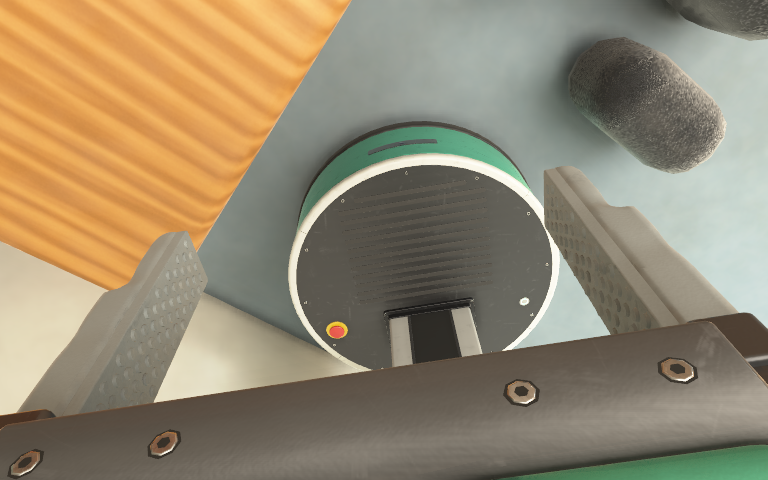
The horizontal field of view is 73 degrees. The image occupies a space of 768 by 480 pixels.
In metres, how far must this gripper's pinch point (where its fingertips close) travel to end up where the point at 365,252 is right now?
0.892

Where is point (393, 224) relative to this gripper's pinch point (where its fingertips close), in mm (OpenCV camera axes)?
(24, -27, 859)

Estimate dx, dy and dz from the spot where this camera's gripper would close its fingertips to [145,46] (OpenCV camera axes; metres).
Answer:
(-0.178, -0.145, 0.233)

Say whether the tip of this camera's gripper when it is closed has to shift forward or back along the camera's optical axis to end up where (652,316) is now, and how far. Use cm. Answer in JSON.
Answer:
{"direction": "back", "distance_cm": 6.8}

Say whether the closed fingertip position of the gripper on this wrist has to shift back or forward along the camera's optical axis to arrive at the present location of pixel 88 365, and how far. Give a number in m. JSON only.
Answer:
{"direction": "back", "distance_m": 0.053}

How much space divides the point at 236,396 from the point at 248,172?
4.007 feet

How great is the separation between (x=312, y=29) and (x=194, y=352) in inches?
40.91

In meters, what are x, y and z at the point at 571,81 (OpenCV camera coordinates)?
(0.389, -0.329, 1.076)

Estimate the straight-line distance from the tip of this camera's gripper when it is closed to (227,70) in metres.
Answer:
0.301

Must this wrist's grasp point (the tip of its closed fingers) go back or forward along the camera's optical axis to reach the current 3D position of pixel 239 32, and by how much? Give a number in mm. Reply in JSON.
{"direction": "forward", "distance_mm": 230}

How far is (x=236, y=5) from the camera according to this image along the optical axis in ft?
1.264

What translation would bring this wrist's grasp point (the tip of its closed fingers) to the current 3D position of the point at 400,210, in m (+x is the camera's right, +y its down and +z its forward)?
(0.037, -0.053, 0.845)

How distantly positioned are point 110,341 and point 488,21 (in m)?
1.121

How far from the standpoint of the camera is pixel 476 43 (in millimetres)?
1112

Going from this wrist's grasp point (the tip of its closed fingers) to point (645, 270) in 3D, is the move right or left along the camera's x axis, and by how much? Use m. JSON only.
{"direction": "right", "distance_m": 0.059}

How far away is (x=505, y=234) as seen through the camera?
1045 mm

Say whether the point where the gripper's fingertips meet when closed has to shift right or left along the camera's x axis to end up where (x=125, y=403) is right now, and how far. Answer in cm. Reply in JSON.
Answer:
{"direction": "left", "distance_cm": 5.3}

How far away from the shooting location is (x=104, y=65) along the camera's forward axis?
1.326 feet

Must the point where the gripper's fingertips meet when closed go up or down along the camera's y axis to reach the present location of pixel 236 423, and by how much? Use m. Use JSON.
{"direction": "down", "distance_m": 0.030}

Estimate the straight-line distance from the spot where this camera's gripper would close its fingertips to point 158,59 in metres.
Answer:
0.323
